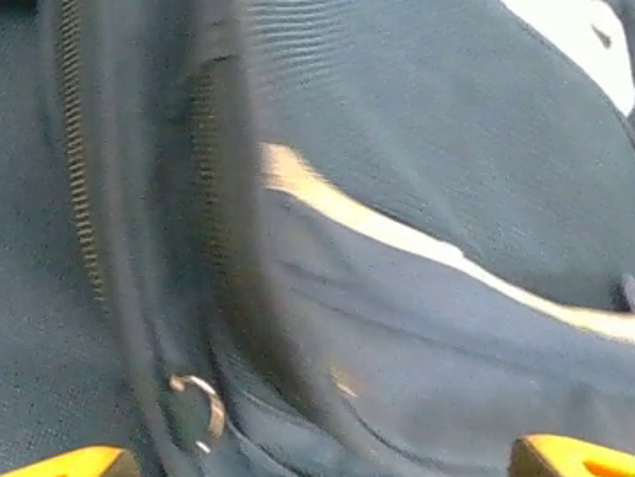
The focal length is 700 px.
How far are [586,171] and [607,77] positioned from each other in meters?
0.08

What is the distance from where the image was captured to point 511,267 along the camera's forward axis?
0.703 feet

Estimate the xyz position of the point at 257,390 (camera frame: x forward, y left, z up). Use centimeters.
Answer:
(14.3, 1.2, -3.1)

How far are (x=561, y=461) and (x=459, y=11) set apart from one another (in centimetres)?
16.3

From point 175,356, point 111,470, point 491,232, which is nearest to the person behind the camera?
point 111,470

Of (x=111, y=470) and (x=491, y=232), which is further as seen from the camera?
(x=491, y=232)

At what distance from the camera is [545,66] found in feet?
0.80

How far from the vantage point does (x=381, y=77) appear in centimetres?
18.1

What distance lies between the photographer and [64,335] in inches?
6.71

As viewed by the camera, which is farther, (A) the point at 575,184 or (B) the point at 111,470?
(A) the point at 575,184

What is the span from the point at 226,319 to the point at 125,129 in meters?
0.04

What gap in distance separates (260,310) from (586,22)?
0.23 m

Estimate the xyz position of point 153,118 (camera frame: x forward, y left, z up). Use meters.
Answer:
(0.143, 0.034, 0.025)

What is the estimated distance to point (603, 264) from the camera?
261mm

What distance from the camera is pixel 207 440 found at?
0.437 ft

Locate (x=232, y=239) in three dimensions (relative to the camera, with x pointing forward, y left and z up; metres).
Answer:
(0.141, 0.017, 0.000)

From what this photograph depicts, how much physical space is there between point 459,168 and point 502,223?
0.086 ft

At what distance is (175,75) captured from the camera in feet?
0.49

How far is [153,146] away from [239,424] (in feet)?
0.20

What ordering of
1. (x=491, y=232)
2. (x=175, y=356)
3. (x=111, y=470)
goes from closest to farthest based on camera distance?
(x=111, y=470) → (x=175, y=356) → (x=491, y=232)

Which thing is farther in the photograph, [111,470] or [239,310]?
[239,310]

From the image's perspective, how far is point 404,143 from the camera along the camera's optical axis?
7.17 inches

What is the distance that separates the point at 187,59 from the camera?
14.7 centimetres
